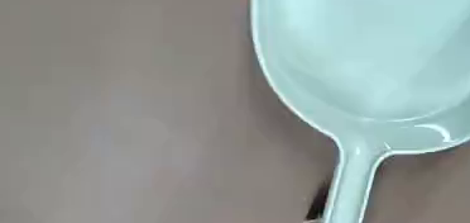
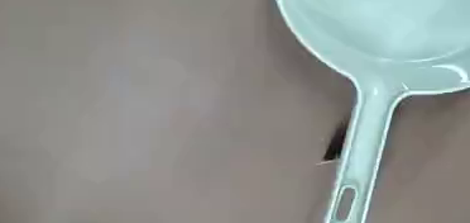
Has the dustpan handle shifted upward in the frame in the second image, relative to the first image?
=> Yes
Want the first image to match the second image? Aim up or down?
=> Down
